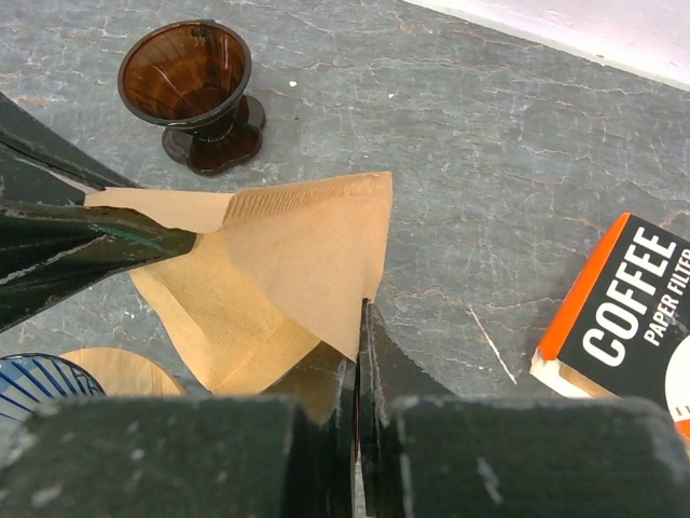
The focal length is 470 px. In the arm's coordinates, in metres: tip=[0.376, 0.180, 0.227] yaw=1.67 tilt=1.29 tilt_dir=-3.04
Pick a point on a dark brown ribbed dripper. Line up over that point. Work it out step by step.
Dark brown ribbed dripper: at (187, 65)
Spot straight below the gripper: (359, 312)
Gap right in the picture: about -0.156 m
Gap up in the picture: about 0.273 m
Picture right, in the arm's axes = (cos(yaw), sin(yaw)) = (cos(1.67), sin(1.67)) = (-0.099, 0.995)
Picture up, in the arm's axes = (-sin(yaw), cos(yaw)) = (-0.995, -0.099)
Move = gap right * picture right + gap up * picture up = -0.156 * (-0.099, 0.995) + 0.273 * (-0.995, -0.099) = (-0.256, -0.182) m
New position = tip + move = (0.376, 0.180) + (-0.256, -0.182) = (0.120, -0.002) m
Distance to move = sqrt((-0.256)^2 + (-0.182)^2) = 0.314 m
Lined up already (within 0.02 m)? 0.314 >= 0.02, so no
